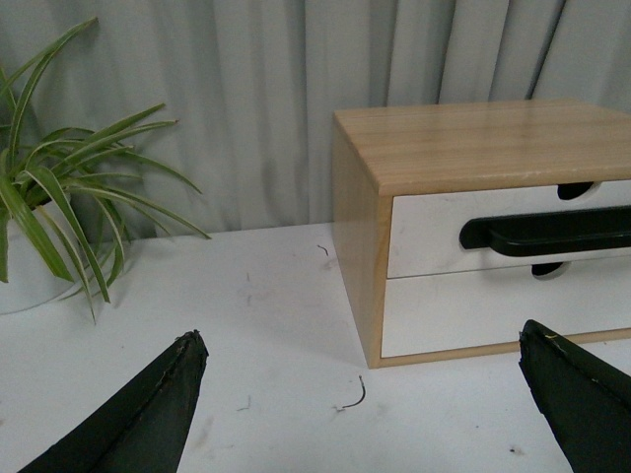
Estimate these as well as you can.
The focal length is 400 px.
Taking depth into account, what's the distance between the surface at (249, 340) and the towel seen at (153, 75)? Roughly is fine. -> The camera can't see the towel from here.
Locate any drawer and estimate the distance from the camera (millimetres). -> (424, 236), 331 mm
